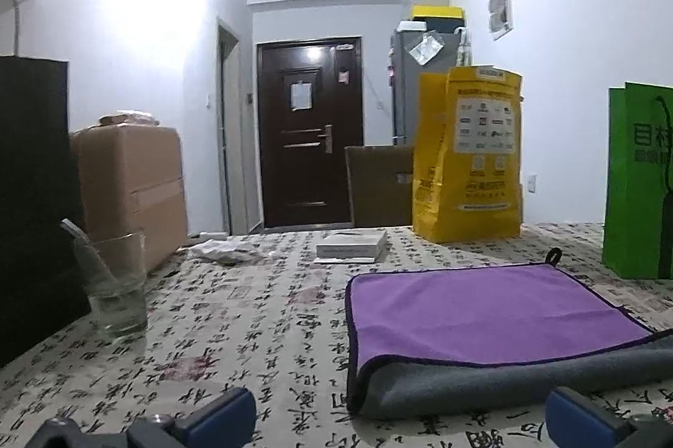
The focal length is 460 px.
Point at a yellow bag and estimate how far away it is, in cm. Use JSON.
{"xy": [469, 154], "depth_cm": 73.4}
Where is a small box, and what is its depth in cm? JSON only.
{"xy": [350, 246], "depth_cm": 68.9}
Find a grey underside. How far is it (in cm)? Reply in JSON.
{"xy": [486, 385], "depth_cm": 30.0}
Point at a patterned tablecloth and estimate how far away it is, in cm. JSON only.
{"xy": [283, 337], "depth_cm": 41.9}
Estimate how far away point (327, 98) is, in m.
4.612
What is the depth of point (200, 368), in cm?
35.8
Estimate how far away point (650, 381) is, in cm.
31.5
